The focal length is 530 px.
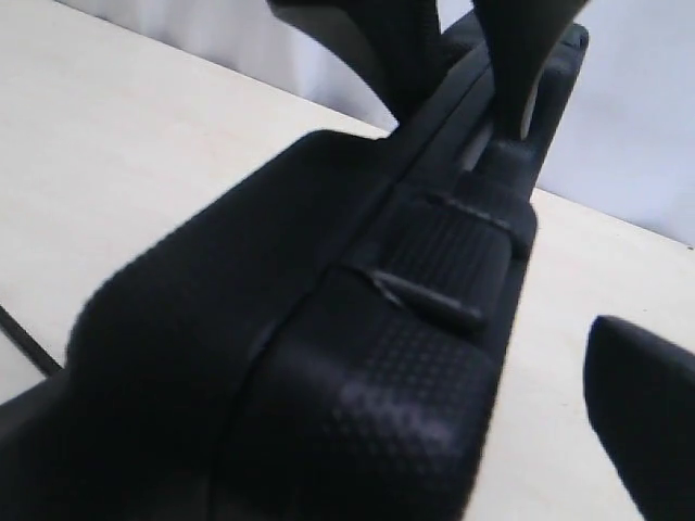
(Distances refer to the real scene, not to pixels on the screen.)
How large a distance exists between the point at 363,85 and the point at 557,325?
1.081 ft

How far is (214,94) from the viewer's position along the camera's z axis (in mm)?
607

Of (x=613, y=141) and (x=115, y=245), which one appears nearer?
(x=115, y=245)

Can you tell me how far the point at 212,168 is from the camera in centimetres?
49.7

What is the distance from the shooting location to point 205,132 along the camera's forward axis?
1.772 ft

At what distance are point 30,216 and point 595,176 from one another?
1.821 ft

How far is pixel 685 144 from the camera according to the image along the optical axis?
22.12 inches

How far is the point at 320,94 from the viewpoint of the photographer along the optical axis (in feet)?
2.068

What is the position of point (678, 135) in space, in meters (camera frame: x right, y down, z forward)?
(0.343, -0.108, 0.558)

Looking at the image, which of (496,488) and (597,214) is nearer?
(496,488)

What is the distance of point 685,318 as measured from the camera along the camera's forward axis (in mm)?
555

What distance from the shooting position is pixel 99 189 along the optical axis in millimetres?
426

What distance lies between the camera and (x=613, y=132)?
0.574 metres

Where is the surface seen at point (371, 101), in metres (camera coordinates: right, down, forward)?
(0.030, -0.160, 0.619)

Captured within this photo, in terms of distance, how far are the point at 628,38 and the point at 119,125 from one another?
487mm

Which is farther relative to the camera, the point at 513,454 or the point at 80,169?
the point at 80,169

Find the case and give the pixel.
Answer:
(413, 326)

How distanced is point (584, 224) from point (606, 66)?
0.193 meters
